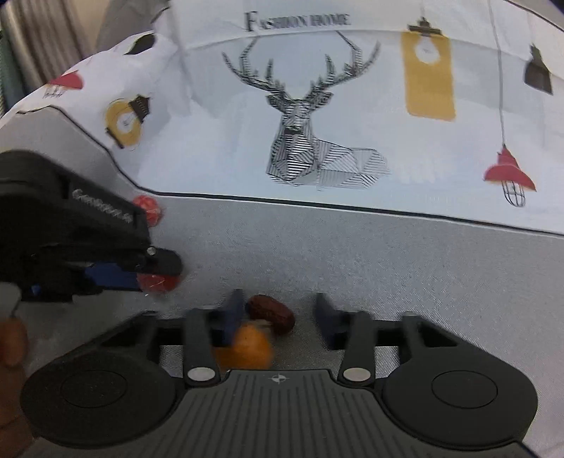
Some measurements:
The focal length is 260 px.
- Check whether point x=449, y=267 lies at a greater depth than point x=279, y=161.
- No
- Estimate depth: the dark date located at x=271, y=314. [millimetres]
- About 160mm
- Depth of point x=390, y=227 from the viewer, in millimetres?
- About 208mm
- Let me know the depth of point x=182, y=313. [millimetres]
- About 186mm
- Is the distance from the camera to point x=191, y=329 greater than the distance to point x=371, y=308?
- No
